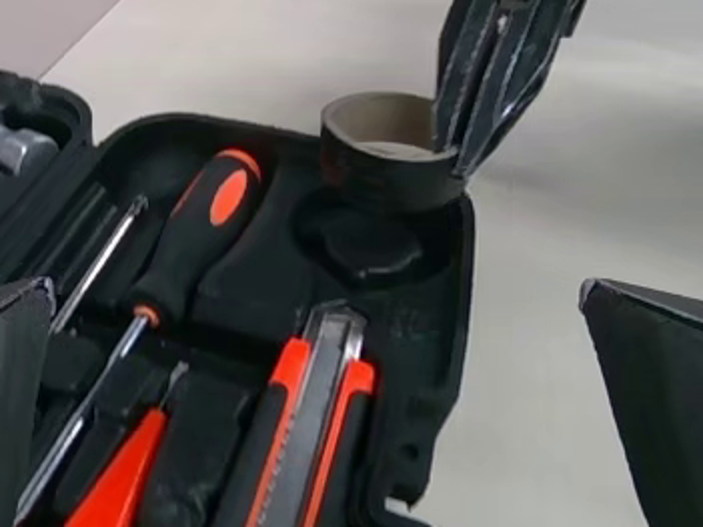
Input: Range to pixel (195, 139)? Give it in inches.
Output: approximately 11.6 in
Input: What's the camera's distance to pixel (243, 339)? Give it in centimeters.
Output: approximately 23.2 cm
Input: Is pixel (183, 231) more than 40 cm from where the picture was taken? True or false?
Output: false
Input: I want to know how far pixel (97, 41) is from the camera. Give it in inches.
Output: approximately 15.3 in
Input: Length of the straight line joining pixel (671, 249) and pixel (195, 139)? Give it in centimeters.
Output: approximately 17.7 cm
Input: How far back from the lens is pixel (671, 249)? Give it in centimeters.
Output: approximately 29.9 cm
